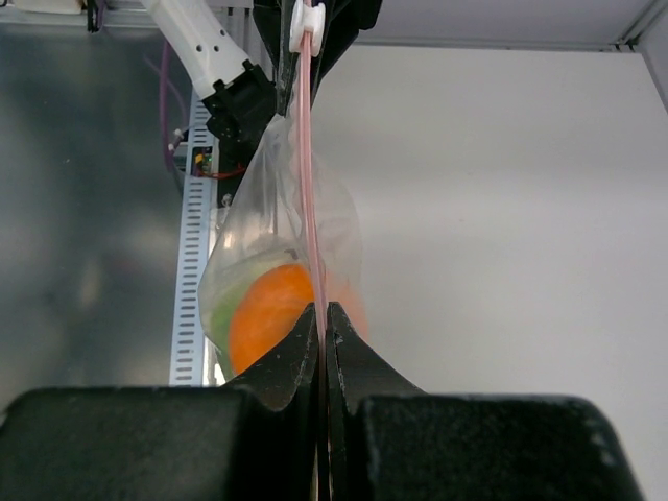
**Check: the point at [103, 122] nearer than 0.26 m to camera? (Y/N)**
N.

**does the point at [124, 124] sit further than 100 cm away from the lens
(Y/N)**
N.

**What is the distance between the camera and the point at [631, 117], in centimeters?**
Roughly 72.5 cm from the viewpoint.

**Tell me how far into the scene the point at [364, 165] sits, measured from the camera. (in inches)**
Roughly 25.1 in.

